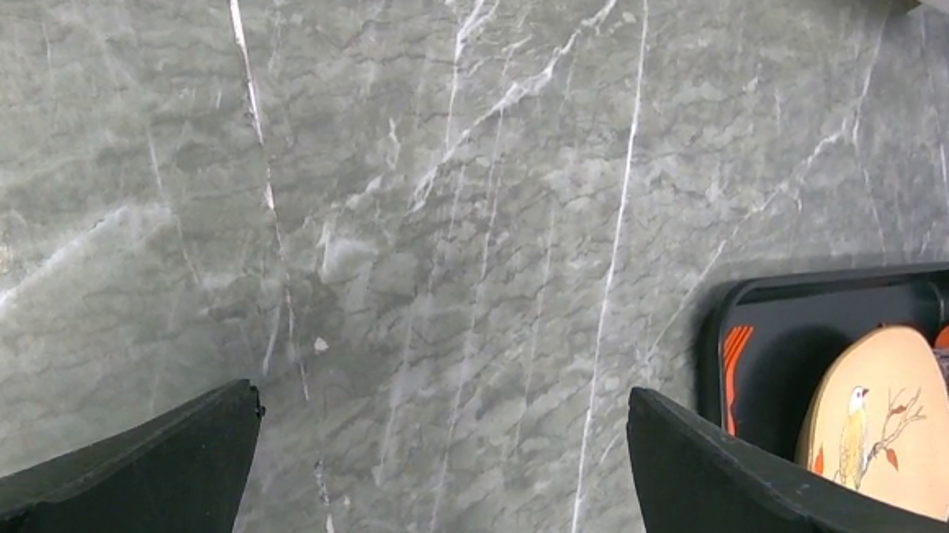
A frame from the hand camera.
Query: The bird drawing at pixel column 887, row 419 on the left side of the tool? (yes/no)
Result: No
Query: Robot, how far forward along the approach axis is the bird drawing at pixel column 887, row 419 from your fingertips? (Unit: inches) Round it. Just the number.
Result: 6
